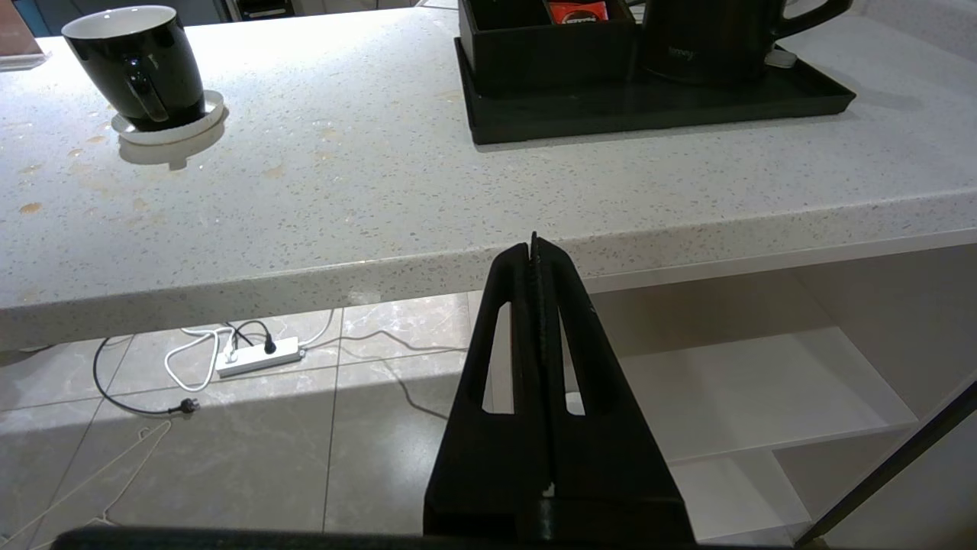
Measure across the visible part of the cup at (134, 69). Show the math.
Real size ≈ 8.4 cm
Edge pixels: (96, 84), (191, 49)
Size in the image = √((191 − 96)² + (84 − 49)²) = 101 px
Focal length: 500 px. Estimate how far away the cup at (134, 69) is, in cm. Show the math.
Depth = focal length × real size ÷ size in the image = 500 × 8.4 ÷ 101 = 41.6 cm
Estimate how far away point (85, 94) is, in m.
0.530
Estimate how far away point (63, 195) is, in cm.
39.9
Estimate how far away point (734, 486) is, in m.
0.948
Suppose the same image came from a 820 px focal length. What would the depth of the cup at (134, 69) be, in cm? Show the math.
Depth = focal length × real size ÷ size in the image = 820 × 8.4 ÷ 101 = 68.2 cm
